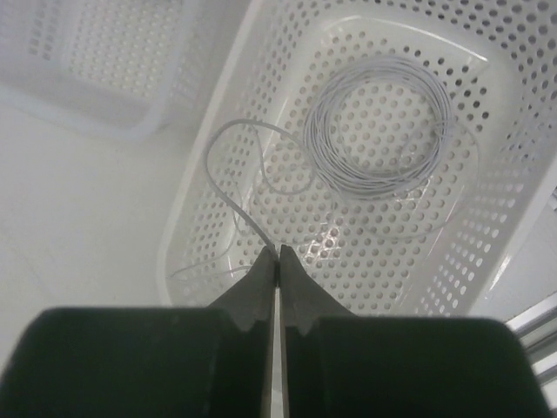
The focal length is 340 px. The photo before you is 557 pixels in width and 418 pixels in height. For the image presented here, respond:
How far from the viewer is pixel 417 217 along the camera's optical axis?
31.2 cm

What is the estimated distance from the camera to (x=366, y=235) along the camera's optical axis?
324 millimetres

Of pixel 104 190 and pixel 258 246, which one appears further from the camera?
pixel 104 190

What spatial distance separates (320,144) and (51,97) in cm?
26.0

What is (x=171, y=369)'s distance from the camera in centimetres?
3.0

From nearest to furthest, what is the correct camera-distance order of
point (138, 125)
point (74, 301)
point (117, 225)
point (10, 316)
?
point (138, 125)
point (117, 225)
point (74, 301)
point (10, 316)

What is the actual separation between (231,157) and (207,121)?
4.9cm

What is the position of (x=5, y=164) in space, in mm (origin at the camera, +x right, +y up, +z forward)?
(-369, 66, 453)

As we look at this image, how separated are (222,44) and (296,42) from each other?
0.077 meters

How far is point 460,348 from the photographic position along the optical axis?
0.101 ft

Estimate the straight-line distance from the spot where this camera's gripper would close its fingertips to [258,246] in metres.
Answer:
0.206

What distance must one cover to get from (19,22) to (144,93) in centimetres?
15.4

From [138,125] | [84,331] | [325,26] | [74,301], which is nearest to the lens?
[84,331]

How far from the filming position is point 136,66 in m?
0.379

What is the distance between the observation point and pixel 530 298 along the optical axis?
0.294 meters

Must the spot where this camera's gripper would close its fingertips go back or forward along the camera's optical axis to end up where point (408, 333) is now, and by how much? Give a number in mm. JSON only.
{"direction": "back", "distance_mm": 118}

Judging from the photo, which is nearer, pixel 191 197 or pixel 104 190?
pixel 191 197

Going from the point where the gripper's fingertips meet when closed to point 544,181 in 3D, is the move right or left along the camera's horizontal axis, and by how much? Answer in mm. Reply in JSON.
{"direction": "right", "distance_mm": 168}

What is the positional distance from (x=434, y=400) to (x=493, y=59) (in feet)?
1.085

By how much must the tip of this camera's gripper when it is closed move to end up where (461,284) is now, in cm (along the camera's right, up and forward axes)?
(13.9, -3.6, 10.4)

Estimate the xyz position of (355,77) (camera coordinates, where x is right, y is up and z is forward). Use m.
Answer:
(0.071, 0.127, 0.314)

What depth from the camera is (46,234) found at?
1.447 ft

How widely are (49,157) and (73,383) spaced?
496 mm

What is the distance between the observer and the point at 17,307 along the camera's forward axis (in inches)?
18.25

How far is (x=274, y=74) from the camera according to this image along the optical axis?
0.314 metres

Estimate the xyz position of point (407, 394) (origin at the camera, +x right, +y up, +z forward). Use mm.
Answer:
(11, -15, 29)

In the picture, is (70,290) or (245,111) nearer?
(245,111)
